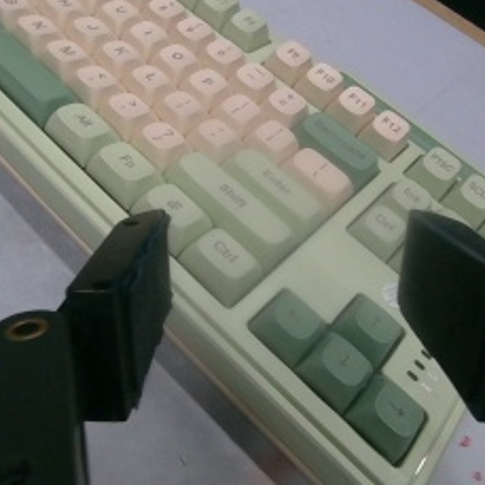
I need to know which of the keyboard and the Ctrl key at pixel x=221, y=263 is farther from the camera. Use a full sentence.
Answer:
Between the keyboard and the Ctrl key at pixel x=221, y=263, the greater distance from the camera belongs to the keyboard.
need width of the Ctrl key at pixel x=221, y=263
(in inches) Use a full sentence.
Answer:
Side to side, the width of the Ctrl key at pixel x=221, y=263 is about 0.9 inches.
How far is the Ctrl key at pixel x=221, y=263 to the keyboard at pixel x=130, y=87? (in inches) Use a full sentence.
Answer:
The Euclidean distance from the Ctrl key at pixel x=221, y=263 to the keyboard at pixel x=130, y=87 measures 3.5 inches.
